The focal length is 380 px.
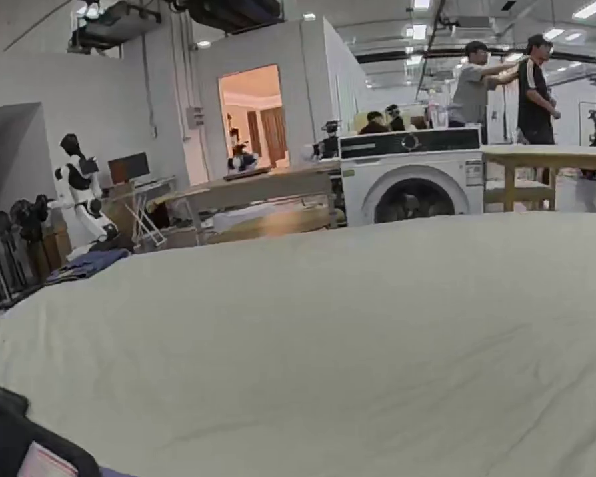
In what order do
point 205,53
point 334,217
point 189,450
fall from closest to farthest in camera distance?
point 189,450 < point 334,217 < point 205,53

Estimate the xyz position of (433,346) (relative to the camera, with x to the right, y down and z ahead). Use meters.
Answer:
(0.161, 0.128, 0.420)

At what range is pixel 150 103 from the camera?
6126 millimetres

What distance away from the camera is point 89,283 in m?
1.100

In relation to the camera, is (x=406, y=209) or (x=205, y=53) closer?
(x=406, y=209)

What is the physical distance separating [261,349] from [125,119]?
6.423 meters

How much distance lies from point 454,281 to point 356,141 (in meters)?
1.041

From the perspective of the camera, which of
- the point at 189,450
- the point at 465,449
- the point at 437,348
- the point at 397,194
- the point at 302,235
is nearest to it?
the point at 465,449

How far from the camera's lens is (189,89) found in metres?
6.337

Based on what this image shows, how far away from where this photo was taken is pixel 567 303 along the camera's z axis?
45.1 centimetres

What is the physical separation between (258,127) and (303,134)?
1.261m

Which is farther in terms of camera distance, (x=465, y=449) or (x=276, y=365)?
(x=276, y=365)

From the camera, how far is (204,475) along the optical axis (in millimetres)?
289

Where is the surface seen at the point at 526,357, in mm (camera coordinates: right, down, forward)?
(255, 128, 355)

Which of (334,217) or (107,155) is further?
(107,155)

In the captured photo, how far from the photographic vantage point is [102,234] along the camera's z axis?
378.5 centimetres

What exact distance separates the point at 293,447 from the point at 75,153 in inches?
167.73

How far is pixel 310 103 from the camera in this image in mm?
6302

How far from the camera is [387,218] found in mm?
1598

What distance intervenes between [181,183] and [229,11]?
2.838 m

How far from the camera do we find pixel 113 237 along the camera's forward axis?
384.3 centimetres

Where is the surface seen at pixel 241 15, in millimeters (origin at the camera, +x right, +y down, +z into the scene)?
(-1041, -3494, 5408)

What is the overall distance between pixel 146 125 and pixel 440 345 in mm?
6841
